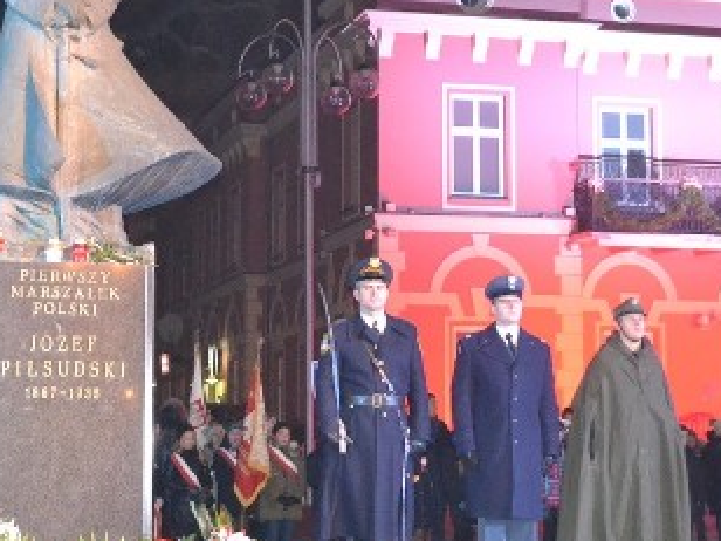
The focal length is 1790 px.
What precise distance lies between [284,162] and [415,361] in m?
31.7

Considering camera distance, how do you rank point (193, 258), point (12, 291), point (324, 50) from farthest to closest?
1. point (193, 258)
2. point (324, 50)
3. point (12, 291)

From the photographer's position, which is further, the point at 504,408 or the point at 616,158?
the point at 616,158

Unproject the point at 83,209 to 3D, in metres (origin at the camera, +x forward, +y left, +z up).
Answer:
(11.64, 1.82, 0.40)

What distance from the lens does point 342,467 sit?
10.9 metres

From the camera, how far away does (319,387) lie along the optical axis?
36.1 ft

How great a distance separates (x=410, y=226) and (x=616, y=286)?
4410 mm

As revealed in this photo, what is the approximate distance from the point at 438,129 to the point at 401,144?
0.82 meters

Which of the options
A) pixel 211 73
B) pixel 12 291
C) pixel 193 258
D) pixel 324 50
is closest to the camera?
pixel 12 291

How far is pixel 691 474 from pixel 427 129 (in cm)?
1458

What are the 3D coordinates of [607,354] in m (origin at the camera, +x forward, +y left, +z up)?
(11.93, -1.62, -0.55)

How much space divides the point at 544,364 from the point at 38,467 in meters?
3.27

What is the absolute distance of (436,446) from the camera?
2018 centimetres

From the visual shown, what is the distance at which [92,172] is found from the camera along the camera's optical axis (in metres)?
11.6

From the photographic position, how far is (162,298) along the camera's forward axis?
58.9 m

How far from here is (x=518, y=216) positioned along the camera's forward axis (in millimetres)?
33951

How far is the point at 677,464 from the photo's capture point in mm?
11851

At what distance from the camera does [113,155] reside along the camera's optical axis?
11674 millimetres

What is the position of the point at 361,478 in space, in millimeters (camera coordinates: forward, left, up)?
(10923, -3, -1254)

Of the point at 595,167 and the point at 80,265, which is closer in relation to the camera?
the point at 80,265

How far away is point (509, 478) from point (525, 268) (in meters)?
22.8

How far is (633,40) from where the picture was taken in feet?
116

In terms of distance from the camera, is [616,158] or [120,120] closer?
[120,120]
